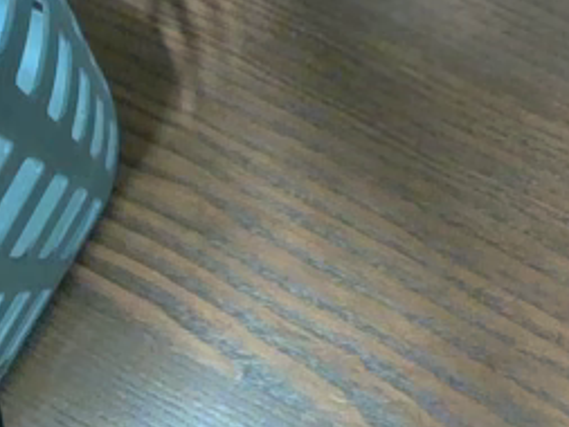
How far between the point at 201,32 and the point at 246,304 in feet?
0.352

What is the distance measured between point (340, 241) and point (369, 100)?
0.057 m

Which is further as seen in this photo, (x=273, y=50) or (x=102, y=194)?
(x=273, y=50)

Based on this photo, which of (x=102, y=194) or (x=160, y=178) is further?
(x=160, y=178)

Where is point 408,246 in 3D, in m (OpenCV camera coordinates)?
(0.047, 0.012, 0.276)

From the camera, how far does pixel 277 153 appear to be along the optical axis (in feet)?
0.924

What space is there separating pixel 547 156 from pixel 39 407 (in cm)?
21.1

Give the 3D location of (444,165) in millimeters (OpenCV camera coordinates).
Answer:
(62, -19, 280)

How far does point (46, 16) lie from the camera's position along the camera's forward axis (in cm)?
17.5

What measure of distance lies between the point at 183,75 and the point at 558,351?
17.8 cm

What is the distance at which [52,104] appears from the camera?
186mm

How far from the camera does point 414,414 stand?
0.270 m

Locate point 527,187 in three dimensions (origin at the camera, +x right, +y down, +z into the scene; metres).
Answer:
(0.095, -0.010, 0.278)

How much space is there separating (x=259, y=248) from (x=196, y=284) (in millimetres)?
26

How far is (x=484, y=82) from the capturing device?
0.283 meters

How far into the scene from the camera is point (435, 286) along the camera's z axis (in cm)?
27.5

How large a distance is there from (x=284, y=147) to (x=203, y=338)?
3.03 inches

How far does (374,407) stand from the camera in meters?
0.270

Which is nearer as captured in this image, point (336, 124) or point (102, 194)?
point (102, 194)

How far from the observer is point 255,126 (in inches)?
11.14

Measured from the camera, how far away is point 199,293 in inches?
10.89
